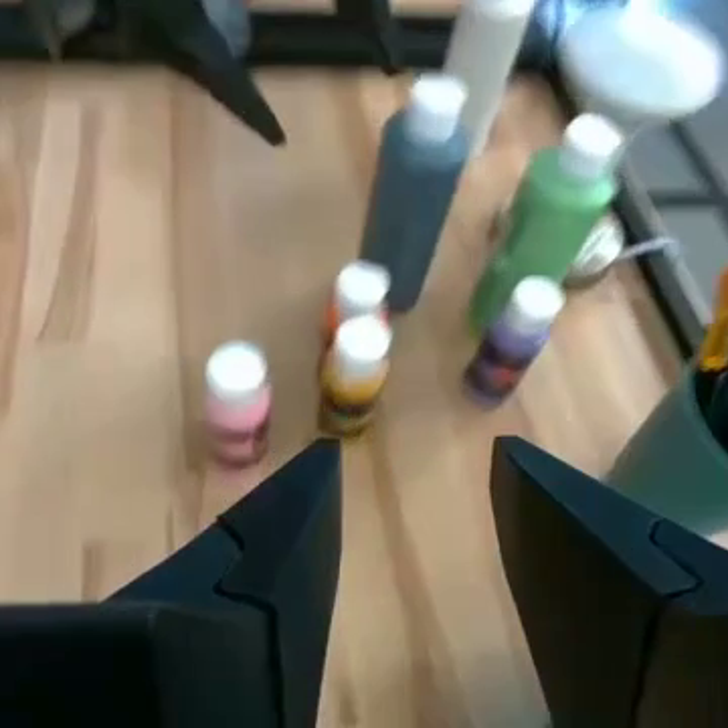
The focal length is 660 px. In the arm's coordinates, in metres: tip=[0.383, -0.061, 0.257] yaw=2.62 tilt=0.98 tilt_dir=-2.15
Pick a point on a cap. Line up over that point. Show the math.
Cap: pixel (437, 98)
Where the gripper would land: (337, 705)
Error right in the image ≈ 0.033 m
Error up in the image ≈ 0.256 m
Image right, in the arm's axes = (cos(yaw), sin(yaw)) = (cos(2.62), sin(2.62)) = (-0.867, 0.498)
Image up, in the arm's axes = (-sin(yaw), cos(yaw)) = (-0.498, -0.867)
Move = error right · image right + error up · image up = 0.033 · (-0.867, 0.498) + 0.256 · (-0.498, -0.867) = (-0.156, -0.206) m
Goal = tip + move = (0.383, -0.061) + (-0.156, -0.206) = (0.227, -0.267) m
Distance to move = √((-0.156)² + (-0.206)²) = 0.258 m
Lined up before moving (within 0.02 m)? 0.258 ≥ 0.02, so no
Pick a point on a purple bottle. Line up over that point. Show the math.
Purple bottle: pixel (518, 334)
Where the gripper would land: (337, 705)
Error right in the image ≈ 0.090 m
Error up in the image ≈ 0.176 m
Image right, in the arm's axes = (cos(yaw), sin(yaw)) = (cos(2.62), sin(2.62)) = (-0.867, 0.498)
Image up, in the arm's axes = (-sin(yaw), cos(yaw)) = (-0.498, -0.867)
Move = error right · image right + error up · image up = 0.090 · (-0.867, 0.498) + 0.176 · (-0.498, -0.867) = (-0.166, -0.108) m
Goal = tip + move = (0.383, -0.061) + (-0.166, -0.108) = (0.217, -0.169) m
Distance to move = √((-0.166)² + (-0.108)²) = 0.198 m
Lined up before moving (within 0.02 m)? 0.198 ≥ 0.02, so no
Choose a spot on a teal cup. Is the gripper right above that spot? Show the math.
Teal cup: pixel (676, 472)
Where the gripper would land: (337, 705)
Error right in the image ≈ 0.158 m
Error up in the image ≈ 0.094 m
Image right, in the arm's axes = (cos(yaw), sin(yaw)) = (cos(2.62), sin(2.62)) = (-0.867, 0.498)
Image up, in the arm's axes = (-sin(yaw), cos(yaw)) = (-0.498, -0.867)
Move = error right · image right + error up · image up = 0.158 · (-0.867, 0.498) + 0.094 · (-0.498, -0.867) = (-0.184, -0.003) m
Goal = tip + move = (0.383, -0.061) + (-0.184, -0.003) = (0.199, -0.064) m
Distance to move = √((-0.184)² + (-0.003)²) = 0.184 m
Lined up (within 0.02 m)? 0.184 ≥ 0.02, so no
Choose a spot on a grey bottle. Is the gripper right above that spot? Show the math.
Grey bottle: pixel (423, 138)
Where the gripper would land: (337, 705)
Error right in the image ≈ 0.028 m
Error up in the image ≈ 0.249 m
Image right, in the arm's axes = (cos(yaw), sin(yaw)) = (cos(2.62), sin(2.62)) = (-0.867, 0.498)
Image up, in the arm's axes = (-sin(yaw), cos(yaw)) = (-0.498, -0.867)
Move = error right · image right + error up · image up = 0.028 · (-0.867, 0.498) + 0.249 · (-0.498, -0.867) = (-0.148, -0.202) m
Goal = tip + move = (0.383, -0.061) + (-0.148, -0.202) = (0.235, -0.263) m
Distance to move = √((-0.148)² + (-0.202)²) = 0.250 m
Lined up (within 0.02 m)? 0.250 ≥ 0.02, so no
